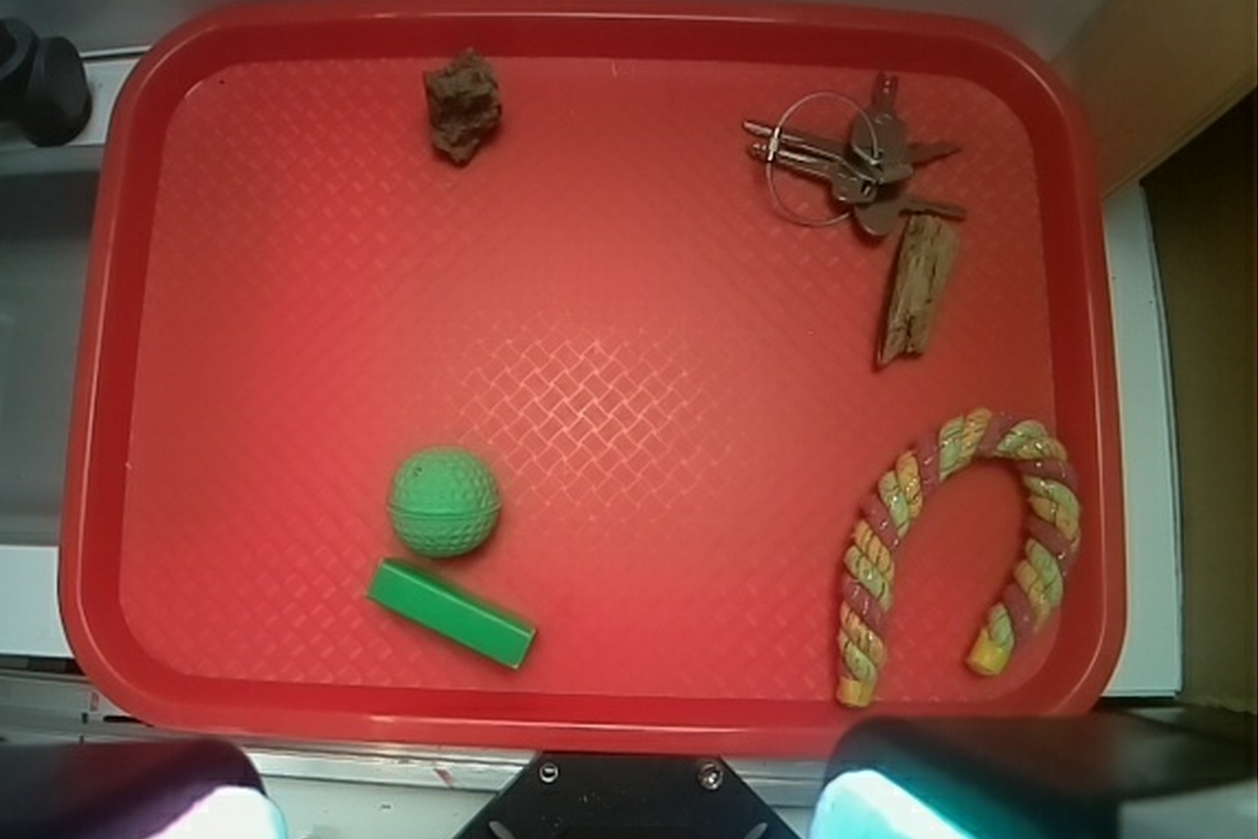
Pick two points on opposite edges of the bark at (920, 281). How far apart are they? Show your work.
Real span ≈ 6.0 cm
Endpoints: (901, 357), (936, 218)
Span in pixels = √((936 - 901)² + (357 - 218)²) = 143 px
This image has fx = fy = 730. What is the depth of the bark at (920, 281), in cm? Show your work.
Distance from the camera = focal length × real span / span in pixels = 730 × 6.0 / 143 = 30.6 cm
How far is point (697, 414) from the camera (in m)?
0.30
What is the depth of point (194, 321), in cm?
30.6
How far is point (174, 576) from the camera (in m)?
0.30
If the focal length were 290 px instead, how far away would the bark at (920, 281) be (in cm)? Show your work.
Distance from the camera = focal length × real span / span in pixels = 290 × 6.0 / 143 = 12.2 cm
